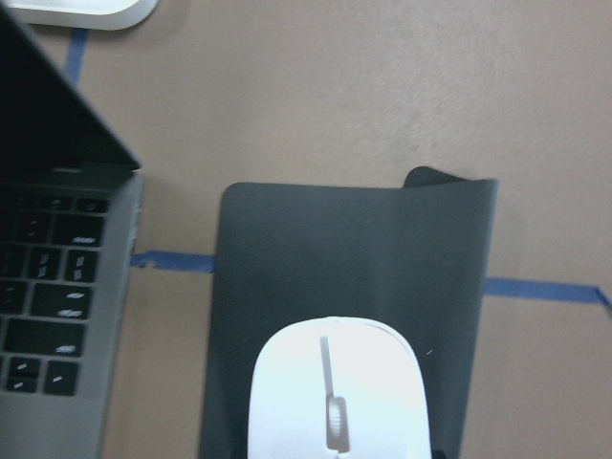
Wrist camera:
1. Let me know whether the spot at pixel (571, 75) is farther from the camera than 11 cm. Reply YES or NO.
YES.
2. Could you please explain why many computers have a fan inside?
The fan moves air through the computer to keep its parts from overheating.
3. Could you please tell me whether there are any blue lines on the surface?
Yes, there are.
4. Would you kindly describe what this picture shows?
A white computer mouse is over a dark mat on a light brown surface marked with blue lines, with part of an open laptop on the left and the edge of a white object at the top left.
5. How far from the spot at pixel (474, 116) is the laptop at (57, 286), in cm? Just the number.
24.7
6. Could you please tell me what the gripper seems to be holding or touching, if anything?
It appears to be holding or touching a white computer mouse.
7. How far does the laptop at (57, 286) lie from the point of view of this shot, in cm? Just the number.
22.8
